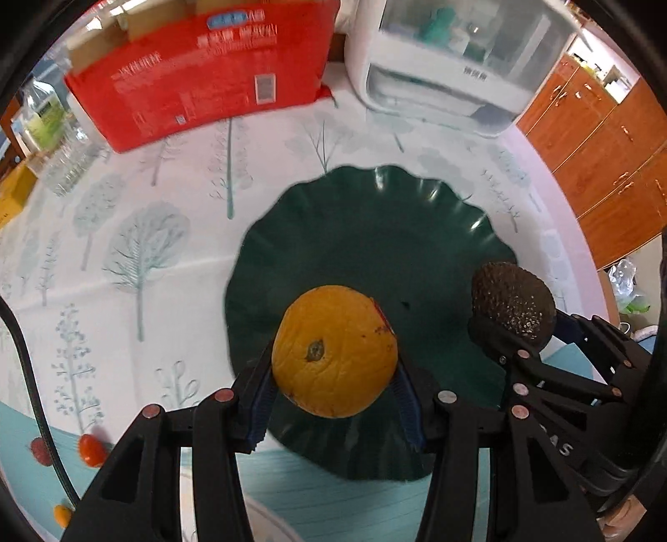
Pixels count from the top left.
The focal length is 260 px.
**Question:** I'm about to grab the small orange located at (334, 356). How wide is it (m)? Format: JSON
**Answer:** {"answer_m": 0.047}

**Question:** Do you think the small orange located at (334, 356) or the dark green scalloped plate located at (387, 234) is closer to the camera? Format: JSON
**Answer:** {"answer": "small orange"}

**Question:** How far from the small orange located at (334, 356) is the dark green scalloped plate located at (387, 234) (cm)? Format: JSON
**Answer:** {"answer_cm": 13.7}

